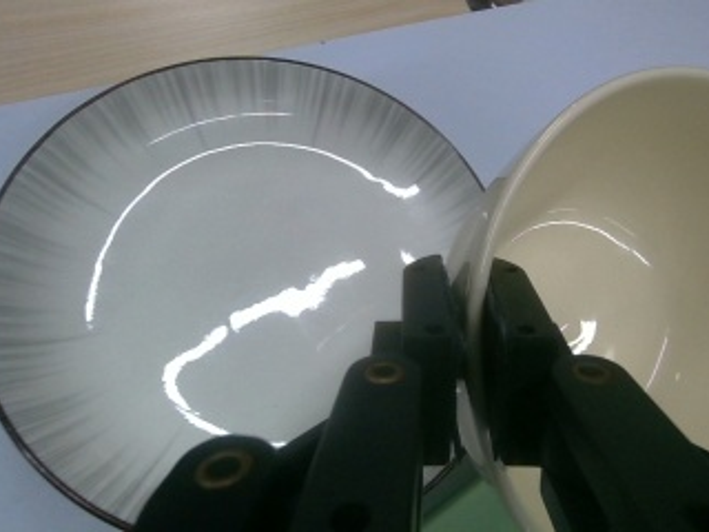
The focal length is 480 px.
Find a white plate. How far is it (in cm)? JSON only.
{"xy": [220, 209], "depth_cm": 19.3}
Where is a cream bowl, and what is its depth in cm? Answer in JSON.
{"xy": [674, 216], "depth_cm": 15.1}
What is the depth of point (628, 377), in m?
0.071
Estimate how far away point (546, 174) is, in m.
0.141
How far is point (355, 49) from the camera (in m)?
0.246
